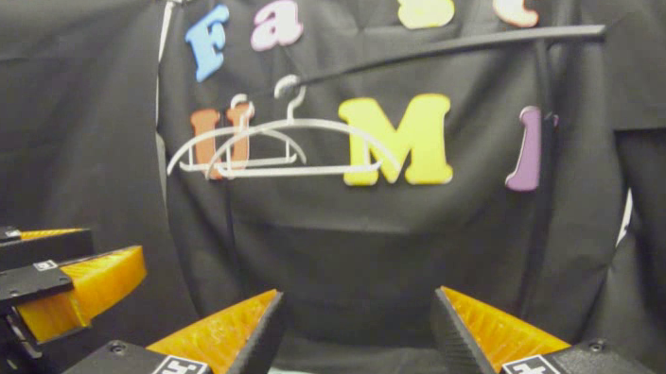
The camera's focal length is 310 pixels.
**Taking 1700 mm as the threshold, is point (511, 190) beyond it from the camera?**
no

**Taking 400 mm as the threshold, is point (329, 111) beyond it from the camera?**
yes

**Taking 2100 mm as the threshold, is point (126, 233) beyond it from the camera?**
no

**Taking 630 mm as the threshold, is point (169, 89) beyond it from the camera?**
yes

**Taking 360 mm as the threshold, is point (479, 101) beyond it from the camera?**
yes

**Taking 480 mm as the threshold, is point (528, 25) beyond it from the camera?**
yes

